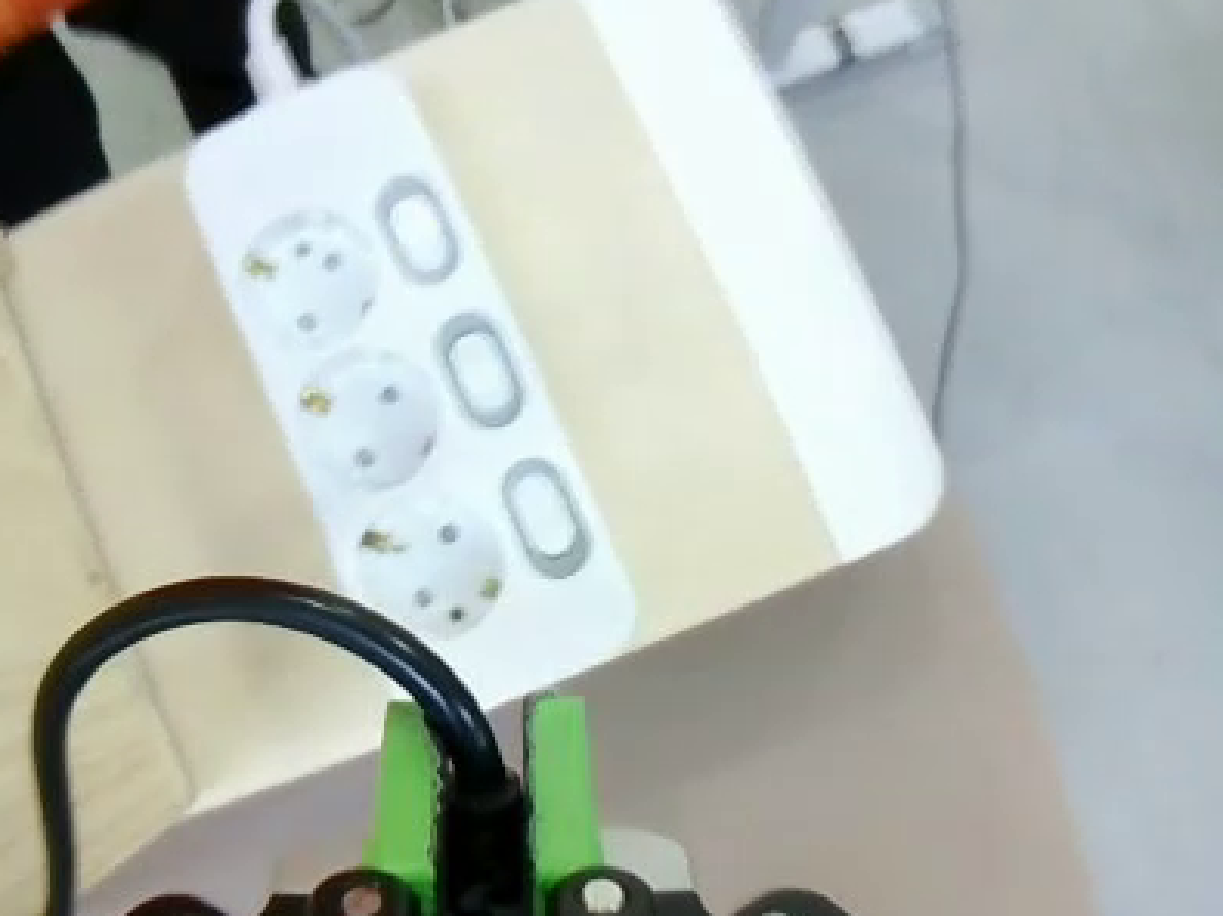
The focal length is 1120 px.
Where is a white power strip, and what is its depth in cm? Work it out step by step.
Pixel: (456, 512)
Edges: (290, 445), (525, 342)
Size in the image = √((525 − 290)² + (445 − 342)²) = 257 px
Physical size ≈ 6.8 cm
Depth = focal length × physical size ÷ size in the image = 1120 × 6.8 ÷ 257 = 29.6 cm
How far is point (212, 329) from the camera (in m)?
0.343
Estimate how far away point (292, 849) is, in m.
0.378
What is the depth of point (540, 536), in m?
0.288
